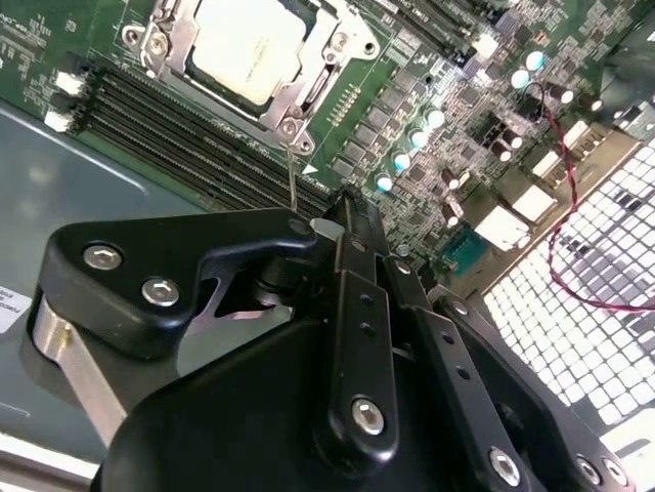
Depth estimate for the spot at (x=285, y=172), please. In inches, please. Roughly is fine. 9 in.
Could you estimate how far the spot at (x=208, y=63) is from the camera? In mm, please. 184 mm.
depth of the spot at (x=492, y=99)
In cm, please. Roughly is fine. 20 cm.
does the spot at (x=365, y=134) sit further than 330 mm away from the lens Nope.
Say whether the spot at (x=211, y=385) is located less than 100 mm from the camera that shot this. Yep.
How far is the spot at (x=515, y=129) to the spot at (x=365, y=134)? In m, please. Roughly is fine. 0.08 m.
